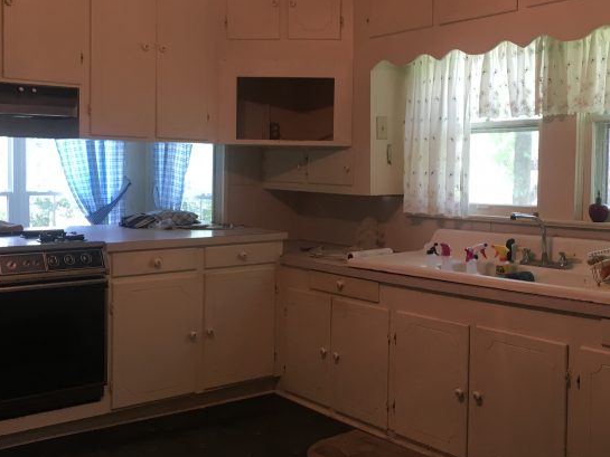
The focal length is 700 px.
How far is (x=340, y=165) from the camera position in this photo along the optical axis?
13.0 ft

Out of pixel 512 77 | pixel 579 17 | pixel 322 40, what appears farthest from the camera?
pixel 322 40

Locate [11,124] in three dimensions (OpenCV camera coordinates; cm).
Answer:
(-151, -54, 371)

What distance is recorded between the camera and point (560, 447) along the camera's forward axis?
8.34ft

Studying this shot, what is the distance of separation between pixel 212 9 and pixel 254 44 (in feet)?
1.01

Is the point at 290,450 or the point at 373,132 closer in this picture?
the point at 290,450

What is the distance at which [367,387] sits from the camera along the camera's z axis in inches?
131

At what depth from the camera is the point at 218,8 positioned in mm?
3996

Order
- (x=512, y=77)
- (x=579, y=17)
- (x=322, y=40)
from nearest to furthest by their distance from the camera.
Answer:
(x=579, y=17), (x=512, y=77), (x=322, y=40)

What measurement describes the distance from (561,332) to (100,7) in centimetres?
274

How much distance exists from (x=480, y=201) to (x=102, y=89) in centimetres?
204

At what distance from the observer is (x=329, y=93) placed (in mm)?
4288

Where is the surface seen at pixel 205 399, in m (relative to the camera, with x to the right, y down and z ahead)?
(-0.53, 0.91, 3.81)

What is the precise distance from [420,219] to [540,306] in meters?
1.32

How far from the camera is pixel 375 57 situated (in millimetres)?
3751

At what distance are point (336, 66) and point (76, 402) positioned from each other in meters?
2.18

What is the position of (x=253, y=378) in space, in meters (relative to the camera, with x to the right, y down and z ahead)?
(-0.28, 0.82, 3.88)

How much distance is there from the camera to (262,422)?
11.6 feet

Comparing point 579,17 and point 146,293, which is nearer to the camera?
point 579,17

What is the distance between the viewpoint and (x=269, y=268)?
3915mm

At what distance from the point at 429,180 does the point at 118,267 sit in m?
1.64

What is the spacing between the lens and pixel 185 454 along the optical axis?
315 centimetres
